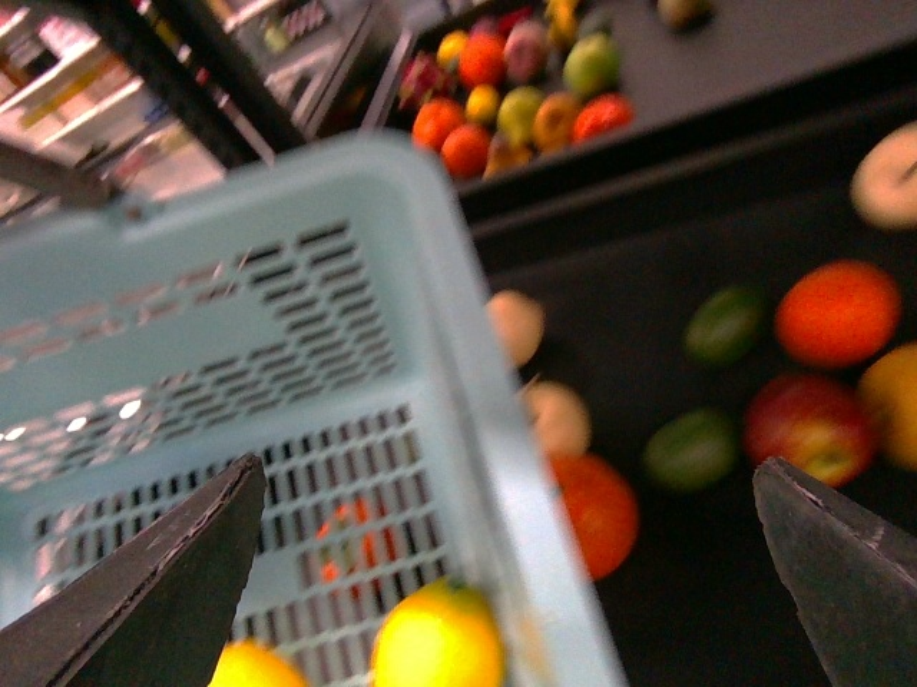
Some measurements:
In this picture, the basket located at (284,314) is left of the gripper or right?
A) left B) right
A)
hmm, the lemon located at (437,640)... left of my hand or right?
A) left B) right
A)
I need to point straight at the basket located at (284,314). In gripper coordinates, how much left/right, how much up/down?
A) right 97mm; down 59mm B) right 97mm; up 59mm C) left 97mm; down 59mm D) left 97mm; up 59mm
C)
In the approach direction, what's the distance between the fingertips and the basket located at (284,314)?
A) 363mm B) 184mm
B)
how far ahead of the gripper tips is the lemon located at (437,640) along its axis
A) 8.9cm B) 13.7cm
A)
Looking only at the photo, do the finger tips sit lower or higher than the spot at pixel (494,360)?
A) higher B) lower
B)
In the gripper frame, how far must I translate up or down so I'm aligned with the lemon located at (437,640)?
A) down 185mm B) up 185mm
A)
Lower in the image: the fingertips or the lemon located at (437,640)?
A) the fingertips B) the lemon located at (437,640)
B)
